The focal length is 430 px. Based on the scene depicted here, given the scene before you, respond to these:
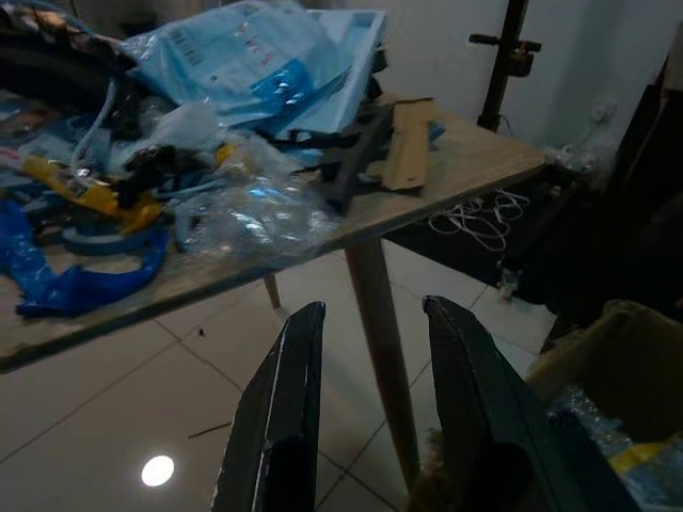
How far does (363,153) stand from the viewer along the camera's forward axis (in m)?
0.364

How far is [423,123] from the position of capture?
1.421 feet

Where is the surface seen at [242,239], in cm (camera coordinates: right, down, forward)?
(-6.4, -0.8, 28.4)

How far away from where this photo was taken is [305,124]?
0.420 meters

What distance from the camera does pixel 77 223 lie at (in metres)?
0.304

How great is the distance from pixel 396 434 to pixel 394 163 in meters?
0.480

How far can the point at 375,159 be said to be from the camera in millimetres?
387

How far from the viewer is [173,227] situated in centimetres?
30.2

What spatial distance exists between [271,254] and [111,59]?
27.3 cm

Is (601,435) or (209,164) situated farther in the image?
(601,435)

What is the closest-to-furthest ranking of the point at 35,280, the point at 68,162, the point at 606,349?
the point at 35,280 < the point at 68,162 < the point at 606,349

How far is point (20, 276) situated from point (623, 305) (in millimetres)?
553

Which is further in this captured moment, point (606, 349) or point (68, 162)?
point (606, 349)

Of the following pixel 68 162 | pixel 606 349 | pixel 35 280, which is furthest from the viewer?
pixel 606 349

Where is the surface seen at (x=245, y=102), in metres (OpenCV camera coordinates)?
(-0.089, -0.139, 0.405)

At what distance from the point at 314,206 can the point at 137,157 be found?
13.2 cm

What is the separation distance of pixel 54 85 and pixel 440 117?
397 millimetres

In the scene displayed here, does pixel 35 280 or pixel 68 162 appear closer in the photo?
pixel 35 280

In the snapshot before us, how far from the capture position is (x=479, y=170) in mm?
408

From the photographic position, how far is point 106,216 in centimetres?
30.4

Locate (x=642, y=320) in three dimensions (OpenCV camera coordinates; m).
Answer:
(0.324, 0.073, 0.467)

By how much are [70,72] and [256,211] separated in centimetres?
26.1

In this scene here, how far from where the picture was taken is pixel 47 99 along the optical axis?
1.346ft
